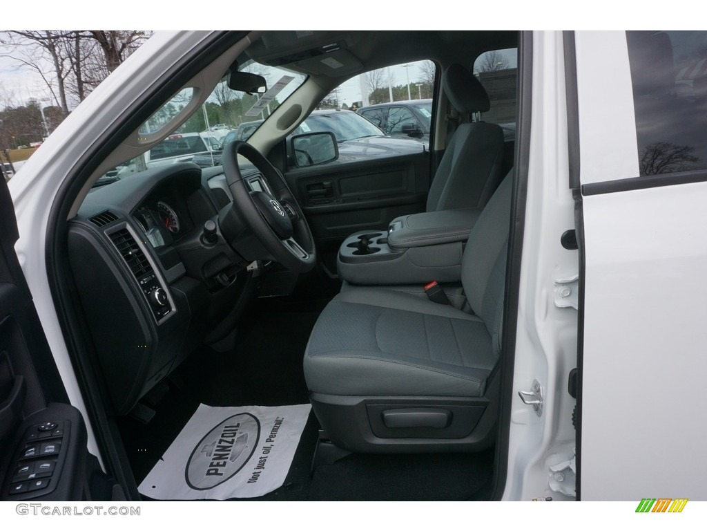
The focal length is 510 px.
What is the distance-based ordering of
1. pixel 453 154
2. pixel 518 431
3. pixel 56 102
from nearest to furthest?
pixel 518 431
pixel 56 102
pixel 453 154

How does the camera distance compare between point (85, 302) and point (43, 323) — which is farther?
point (85, 302)

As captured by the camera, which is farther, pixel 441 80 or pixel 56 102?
pixel 441 80

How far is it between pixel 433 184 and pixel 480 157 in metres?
0.47

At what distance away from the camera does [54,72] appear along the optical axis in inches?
50.4

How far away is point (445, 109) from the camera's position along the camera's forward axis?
9.76 feet

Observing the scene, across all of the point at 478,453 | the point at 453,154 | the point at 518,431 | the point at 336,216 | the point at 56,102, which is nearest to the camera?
the point at 518,431

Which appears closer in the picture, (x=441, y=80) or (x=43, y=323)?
(x=43, y=323)

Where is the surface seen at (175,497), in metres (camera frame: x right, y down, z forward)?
(-0.57, 0.74, 1.62)

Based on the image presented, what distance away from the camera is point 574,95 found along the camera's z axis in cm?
85

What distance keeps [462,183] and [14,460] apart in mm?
1930

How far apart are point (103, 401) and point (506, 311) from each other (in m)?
1.02

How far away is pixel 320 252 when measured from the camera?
3.05 meters

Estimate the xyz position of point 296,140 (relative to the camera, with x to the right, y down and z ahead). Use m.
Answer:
(-0.34, -0.75, 3.01)

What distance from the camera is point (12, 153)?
1159 millimetres

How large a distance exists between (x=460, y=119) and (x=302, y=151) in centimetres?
95

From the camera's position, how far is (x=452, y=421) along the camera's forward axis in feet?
4.50

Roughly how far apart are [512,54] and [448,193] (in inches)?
32.3

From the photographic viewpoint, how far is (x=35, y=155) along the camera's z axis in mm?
1087

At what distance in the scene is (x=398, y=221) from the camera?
7.64 ft

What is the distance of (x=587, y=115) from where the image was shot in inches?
33.2

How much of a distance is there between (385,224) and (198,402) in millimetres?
1505

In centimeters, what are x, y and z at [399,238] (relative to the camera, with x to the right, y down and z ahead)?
(19, -11, 207)
